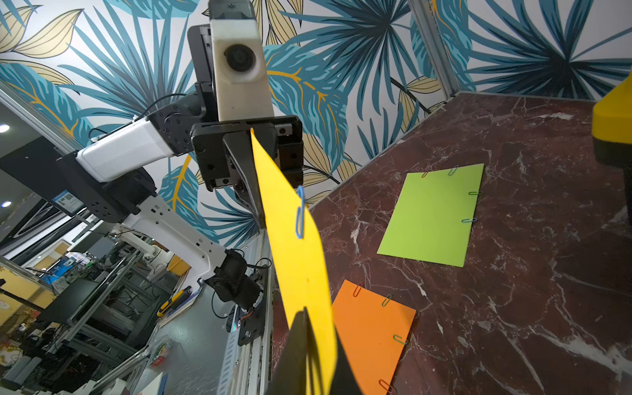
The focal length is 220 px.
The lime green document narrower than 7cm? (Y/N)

N

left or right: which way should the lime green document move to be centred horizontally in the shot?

Left

